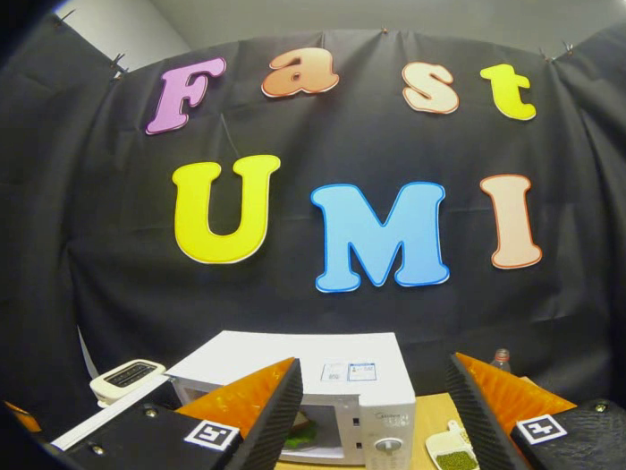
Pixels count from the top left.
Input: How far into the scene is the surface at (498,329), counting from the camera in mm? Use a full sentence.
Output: The depth of the surface at (498,329) is 608 mm.
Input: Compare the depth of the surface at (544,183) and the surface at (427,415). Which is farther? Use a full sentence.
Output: Seen from the camera, of the surface at (544,183) and the surface at (427,415) the further one is the surface at (544,183).
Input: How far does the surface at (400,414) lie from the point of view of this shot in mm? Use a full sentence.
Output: The surface at (400,414) lies at roughly 305 mm from the camera.
